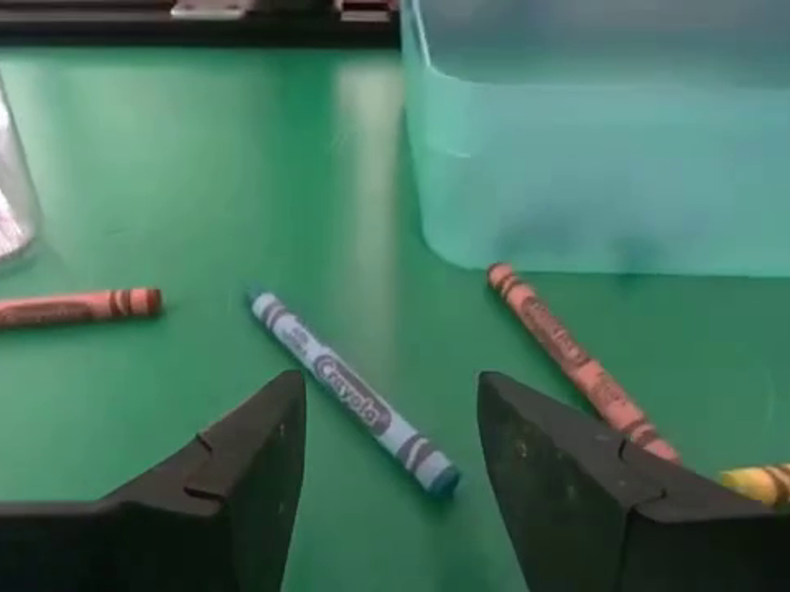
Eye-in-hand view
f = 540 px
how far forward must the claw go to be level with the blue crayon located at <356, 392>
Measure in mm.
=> 27 mm
